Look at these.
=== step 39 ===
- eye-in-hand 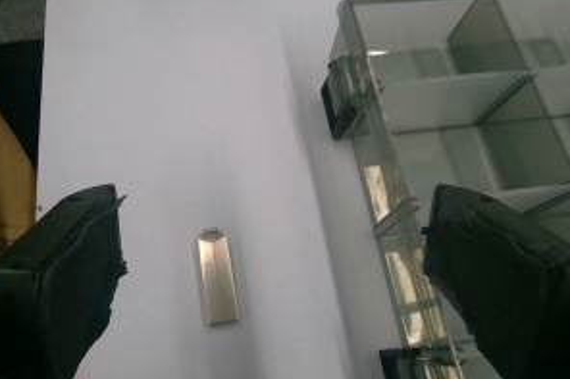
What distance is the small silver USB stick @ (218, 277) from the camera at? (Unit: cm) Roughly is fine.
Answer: 17cm
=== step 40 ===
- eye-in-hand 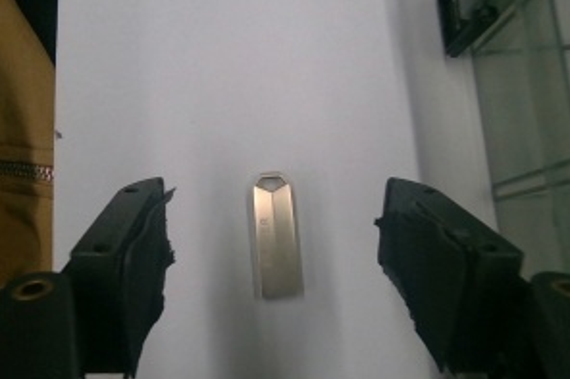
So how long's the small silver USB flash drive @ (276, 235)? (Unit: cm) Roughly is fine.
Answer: 4cm
